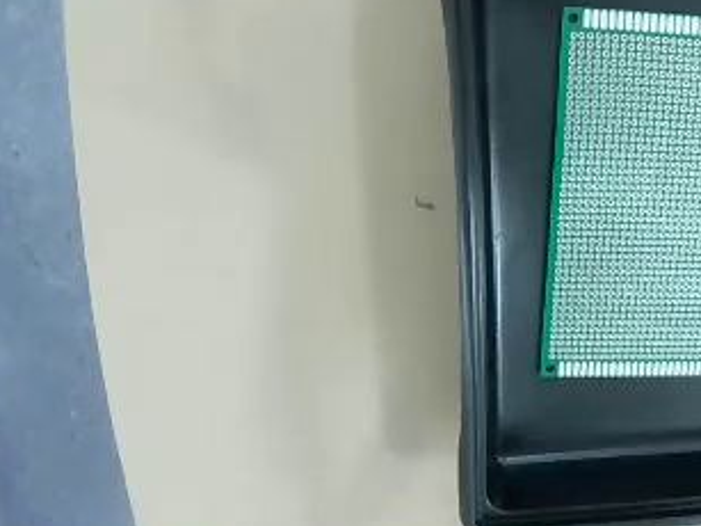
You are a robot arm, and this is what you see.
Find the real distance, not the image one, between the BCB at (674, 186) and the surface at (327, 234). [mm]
109 millimeters

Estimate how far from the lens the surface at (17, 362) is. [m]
1.311 meters

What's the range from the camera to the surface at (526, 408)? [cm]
27.0 centimeters

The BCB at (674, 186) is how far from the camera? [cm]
23.8 centimeters

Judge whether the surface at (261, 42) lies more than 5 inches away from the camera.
Yes

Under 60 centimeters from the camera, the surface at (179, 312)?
Yes

